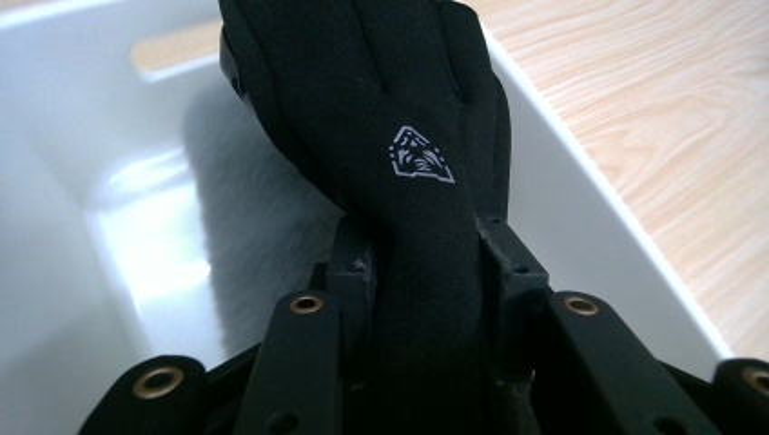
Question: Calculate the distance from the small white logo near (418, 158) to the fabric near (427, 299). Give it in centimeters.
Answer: Roughly 3.3 cm.

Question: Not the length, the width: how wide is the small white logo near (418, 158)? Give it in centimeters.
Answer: Roughly 1.3 cm.

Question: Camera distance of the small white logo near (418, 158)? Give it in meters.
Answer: Roughly 0.092 m.

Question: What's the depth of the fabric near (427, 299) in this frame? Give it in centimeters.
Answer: Roughly 8.1 cm.

